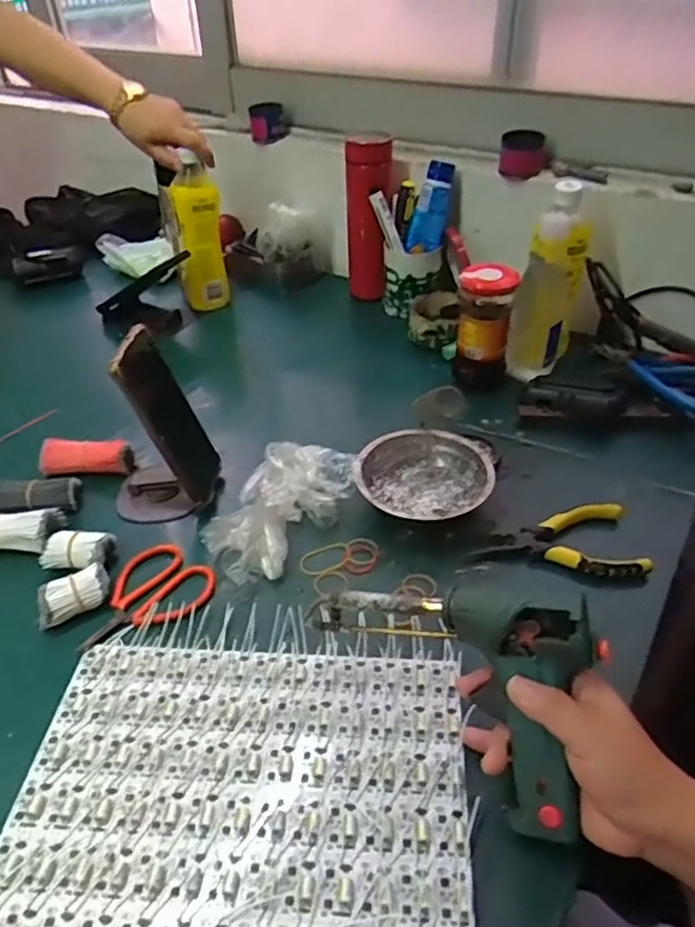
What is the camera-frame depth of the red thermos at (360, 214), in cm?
85.8
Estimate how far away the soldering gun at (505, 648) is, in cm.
41.2
